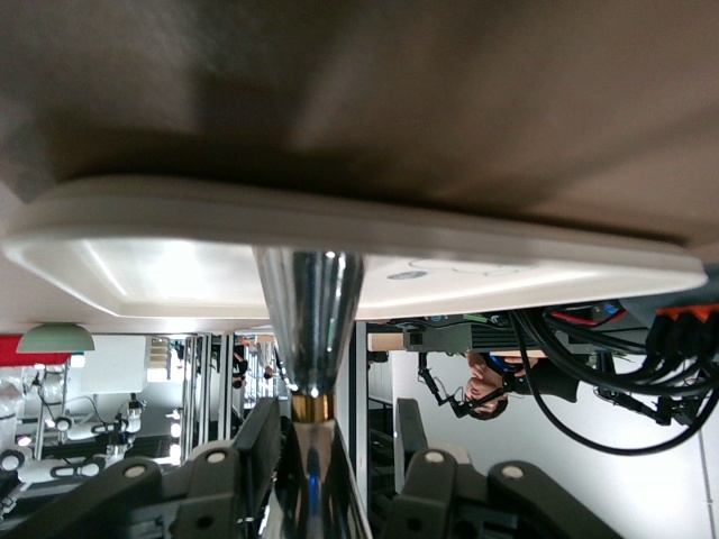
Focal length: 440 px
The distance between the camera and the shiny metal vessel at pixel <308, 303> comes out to 0.126m.
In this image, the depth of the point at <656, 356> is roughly 0.265m.
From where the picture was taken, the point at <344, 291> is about 0.128m away.
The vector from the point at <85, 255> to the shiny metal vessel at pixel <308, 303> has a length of 0.077m.
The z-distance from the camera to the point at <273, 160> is 0.081m.
